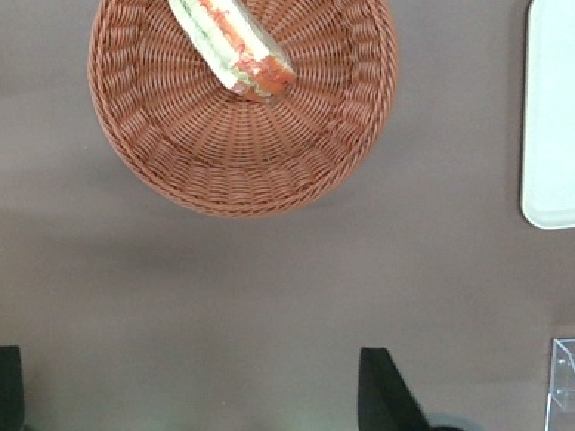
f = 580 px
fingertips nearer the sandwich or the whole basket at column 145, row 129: the sandwich
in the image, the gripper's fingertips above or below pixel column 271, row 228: below
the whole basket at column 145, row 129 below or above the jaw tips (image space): above
